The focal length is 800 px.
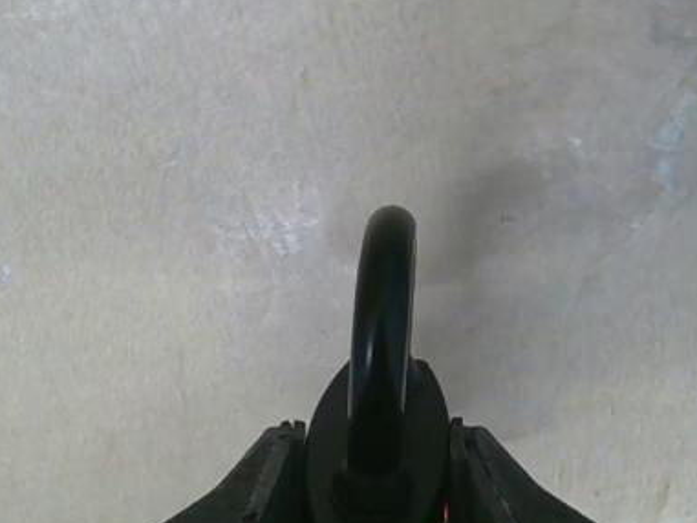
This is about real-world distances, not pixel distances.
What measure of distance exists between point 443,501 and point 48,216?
11.0 centimetres

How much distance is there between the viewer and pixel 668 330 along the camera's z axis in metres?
0.179

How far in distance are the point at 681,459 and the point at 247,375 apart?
0.113 metres

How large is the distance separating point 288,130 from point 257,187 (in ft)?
0.049

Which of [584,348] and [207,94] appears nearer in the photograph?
[207,94]

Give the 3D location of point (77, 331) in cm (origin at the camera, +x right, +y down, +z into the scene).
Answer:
(-6.6, 1.7, 19.7)

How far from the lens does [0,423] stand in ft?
0.704

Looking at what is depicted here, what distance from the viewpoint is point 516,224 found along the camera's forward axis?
6.69 inches

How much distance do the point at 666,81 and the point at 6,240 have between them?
5.77 inches

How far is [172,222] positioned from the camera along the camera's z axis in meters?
0.178

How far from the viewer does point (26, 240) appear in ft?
0.607

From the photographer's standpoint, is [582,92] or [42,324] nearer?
[582,92]

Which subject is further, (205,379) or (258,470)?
(205,379)

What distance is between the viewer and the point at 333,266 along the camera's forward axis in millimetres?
180

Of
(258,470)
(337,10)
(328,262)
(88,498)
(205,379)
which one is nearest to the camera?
(258,470)

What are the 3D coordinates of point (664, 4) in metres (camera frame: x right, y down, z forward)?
(0.058, -0.047, 0.145)

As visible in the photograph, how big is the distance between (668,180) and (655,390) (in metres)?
0.055

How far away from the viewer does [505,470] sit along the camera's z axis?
0.372 feet

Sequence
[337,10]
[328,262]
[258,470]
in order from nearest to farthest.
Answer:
[258,470]
[337,10]
[328,262]

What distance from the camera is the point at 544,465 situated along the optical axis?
0.203m

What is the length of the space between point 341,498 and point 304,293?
70 millimetres

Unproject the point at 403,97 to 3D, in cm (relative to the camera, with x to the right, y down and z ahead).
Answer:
(1.1, -3.2, 15.9)

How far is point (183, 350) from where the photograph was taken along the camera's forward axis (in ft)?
0.643
